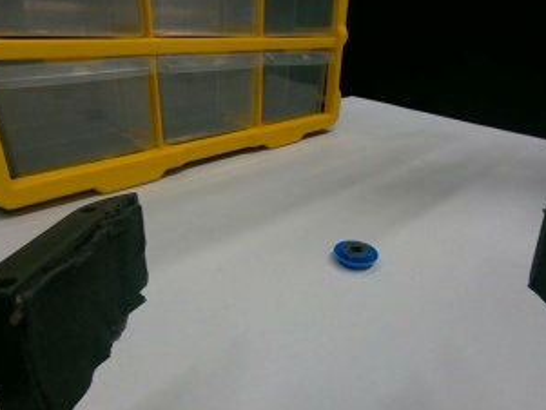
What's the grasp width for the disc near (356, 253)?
2.9 centimeters wide.

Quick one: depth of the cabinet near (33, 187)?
Close to 28.2 centimeters.

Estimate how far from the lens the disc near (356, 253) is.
The depth is 26.0 centimeters.

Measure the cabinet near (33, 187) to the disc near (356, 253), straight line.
That's roughly 23.5 centimeters.

